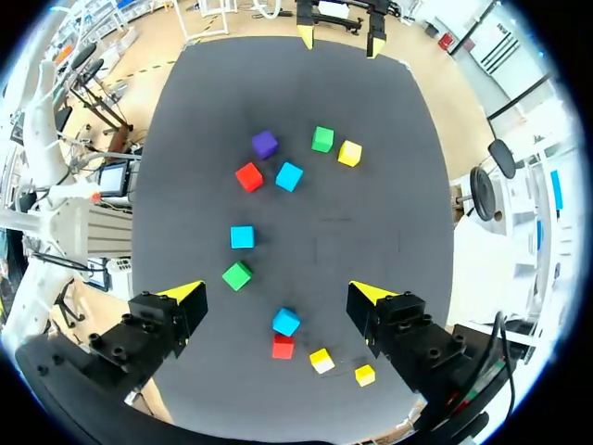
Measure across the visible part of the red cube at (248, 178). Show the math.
Physical size ≈ 3.3 cm
Edges: (240, 184), (259, 171)
Size in the image = √((259 - 240)² + (184 - 171)²) = 23 px
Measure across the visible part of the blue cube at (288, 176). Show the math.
Physical size ≈ 3.8 cm
Edges: (282, 188), (294, 166)
Size in the image = √((294 - 282)² + (188 - 166)²) = 25 px
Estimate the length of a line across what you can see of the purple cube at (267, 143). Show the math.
Physical size ≈ 3.8 cm
Edges: (254, 150), (276, 139)
Size in the image = √((276 - 254)² + (150 - 139)²) = 25 px
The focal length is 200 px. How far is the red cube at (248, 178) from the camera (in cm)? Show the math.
Depth = focal length · physical size / size in the image = 200 · 3.3 / 23 = 28.7 cm
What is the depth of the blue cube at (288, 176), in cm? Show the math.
Depth = focal length · physical size / size in the image = 200 · 3.8 / 25 = 30.4 cm
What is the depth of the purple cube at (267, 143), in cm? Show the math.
Depth = focal length · physical size / size in the image = 200 · 3.8 / 25 = 30.4 cm
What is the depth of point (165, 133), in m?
0.311
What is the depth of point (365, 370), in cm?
26.5
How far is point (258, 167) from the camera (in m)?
0.313
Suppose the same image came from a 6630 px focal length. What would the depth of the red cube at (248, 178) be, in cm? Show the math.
Depth = focal length · physical size / size in the image = 6630 · 3.3 / 23 = 951.3 cm
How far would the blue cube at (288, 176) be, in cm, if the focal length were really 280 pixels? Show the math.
Depth = focal length · physical size / size in the image = 280 · 3.8 / 25 = 42.6 cm
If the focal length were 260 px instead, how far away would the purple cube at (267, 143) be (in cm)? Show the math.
Depth = focal length · physical size / size in the image = 260 · 3.8 / 25 = 39.5 cm
